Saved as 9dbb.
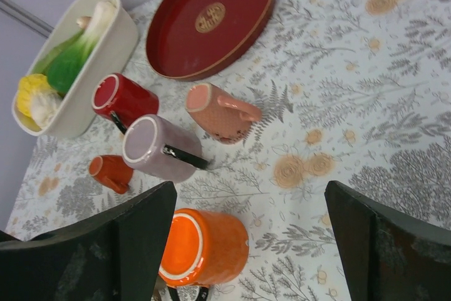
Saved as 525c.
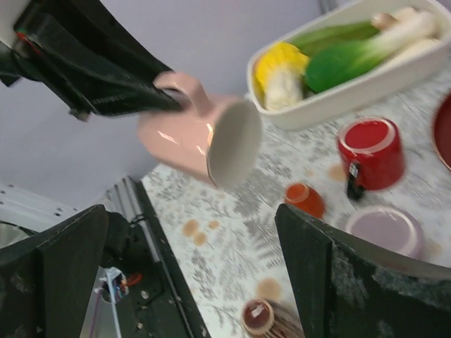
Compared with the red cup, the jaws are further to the left in the image.
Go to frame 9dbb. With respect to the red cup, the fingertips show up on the right side of the frame.
